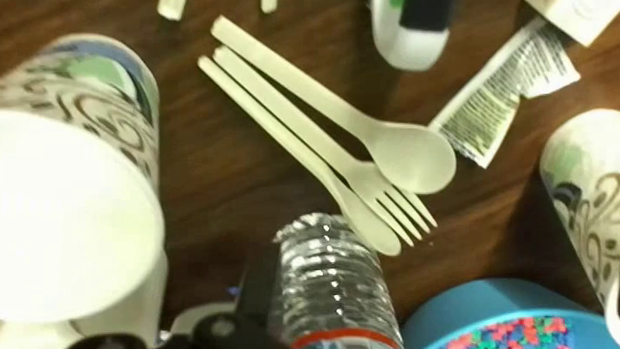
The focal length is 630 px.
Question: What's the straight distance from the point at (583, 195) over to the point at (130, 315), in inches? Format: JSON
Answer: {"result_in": 8.8}

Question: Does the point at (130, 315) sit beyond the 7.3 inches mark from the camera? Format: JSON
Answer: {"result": true}

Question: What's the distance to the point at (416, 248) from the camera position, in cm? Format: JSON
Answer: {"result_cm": 37.3}

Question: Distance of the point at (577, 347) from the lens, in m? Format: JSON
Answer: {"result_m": 0.388}

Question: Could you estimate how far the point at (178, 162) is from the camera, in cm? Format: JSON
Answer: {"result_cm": 33.0}

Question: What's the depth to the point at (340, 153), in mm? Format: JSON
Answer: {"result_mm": 328}

